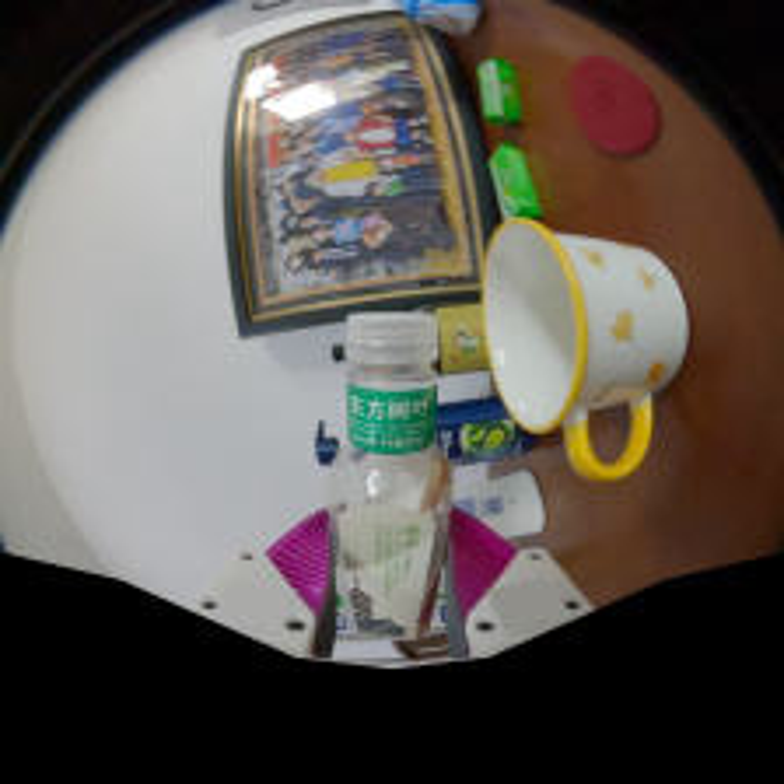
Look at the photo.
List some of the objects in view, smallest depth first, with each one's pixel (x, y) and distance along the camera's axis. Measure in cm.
- white and yellow mug: [582, 383]; 9.5 cm
- green small box: [509, 169]; 20.8 cm
- blue plastic package: [470, 428]; 29.3 cm

